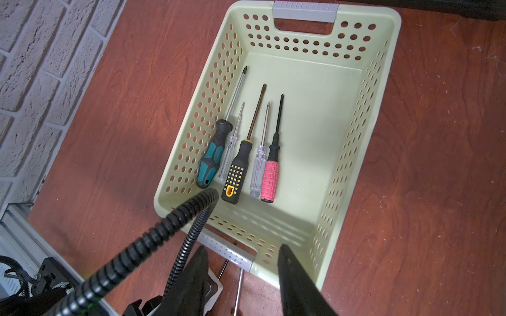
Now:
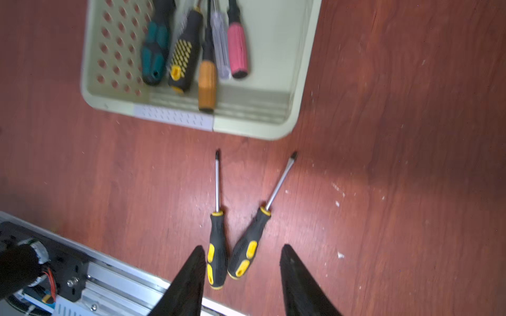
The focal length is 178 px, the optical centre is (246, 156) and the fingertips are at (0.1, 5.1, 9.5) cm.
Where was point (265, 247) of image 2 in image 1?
out of view
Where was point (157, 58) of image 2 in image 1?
[211, 170]
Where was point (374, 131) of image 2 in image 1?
[390, 286]
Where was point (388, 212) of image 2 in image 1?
out of view
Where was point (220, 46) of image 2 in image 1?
[258, 172]
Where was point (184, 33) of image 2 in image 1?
[236, 157]
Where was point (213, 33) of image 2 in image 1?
[256, 161]
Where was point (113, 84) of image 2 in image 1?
[174, 190]
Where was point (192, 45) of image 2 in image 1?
[244, 170]
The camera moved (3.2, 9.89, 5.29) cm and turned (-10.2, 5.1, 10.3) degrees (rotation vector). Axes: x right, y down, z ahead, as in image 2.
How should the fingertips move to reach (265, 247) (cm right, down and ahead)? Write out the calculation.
Same point in image 1: out of view, so can't triangulate
Depth ~ 22.2 cm
Right of the camera ~ 2.4 cm
Down from the camera ~ 10.6 cm
From the fingertips = (right, down, depth) - fingertips = (2.4, 10.6, 22.2) - (0.1, 5.1, 9.5) = (2.3, 5.5, 12.7) cm
Would the fingertips close on that exact spot? no
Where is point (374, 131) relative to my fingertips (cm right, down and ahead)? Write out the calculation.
Same point in image 1: (390, 286)
Lens distortion: small, but non-square pixels can throw off triangulation
Depth ~ 19.5 cm
Right of the camera ~ 14.1 cm
Down from the camera ~ -2.5 cm
From the fingertips = (right, down, depth) - fingertips = (14.1, -2.5, 19.5) - (0.1, 5.1, 9.5) = (14.0, -7.6, 10.0) cm
Would the fingertips close on that exact spot? no
